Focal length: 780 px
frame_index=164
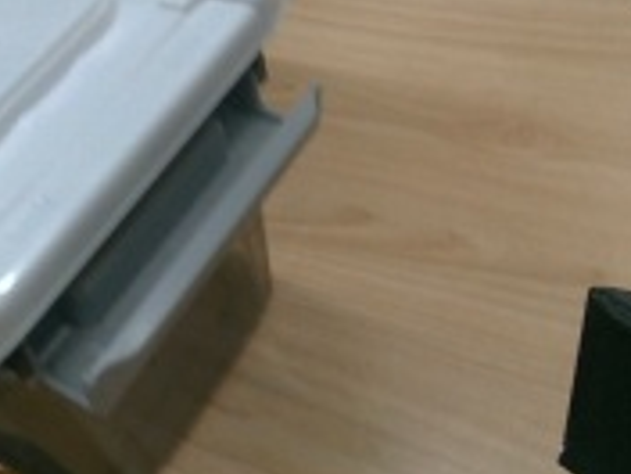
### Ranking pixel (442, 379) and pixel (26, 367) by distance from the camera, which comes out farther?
Pixel (442, 379).

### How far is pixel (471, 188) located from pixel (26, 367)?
Straight line: 20.1 cm.

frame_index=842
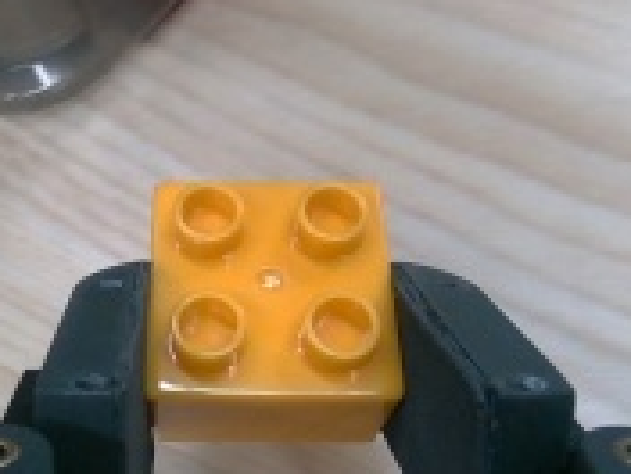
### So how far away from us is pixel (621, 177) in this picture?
It's about 15.6 cm away.

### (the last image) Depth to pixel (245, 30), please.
17.9 cm, roughly.

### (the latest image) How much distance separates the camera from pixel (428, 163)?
Estimated at 15.9 cm.

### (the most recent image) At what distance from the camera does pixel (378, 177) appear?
Looks like 15.8 cm.

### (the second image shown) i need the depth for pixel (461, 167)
About 15.9 cm from the camera.

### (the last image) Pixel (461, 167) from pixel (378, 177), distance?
roughly 1.6 cm

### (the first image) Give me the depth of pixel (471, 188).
Somewhere near 31.1 cm.

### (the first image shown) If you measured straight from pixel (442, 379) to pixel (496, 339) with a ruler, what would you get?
About 2.3 cm, straight-line.

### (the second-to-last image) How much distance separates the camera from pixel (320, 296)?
28.7 cm from the camera.

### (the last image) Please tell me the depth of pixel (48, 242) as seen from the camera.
I'd say 15.4 cm.

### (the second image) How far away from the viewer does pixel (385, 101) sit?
The camera is 16.7 cm from pixel (385, 101).

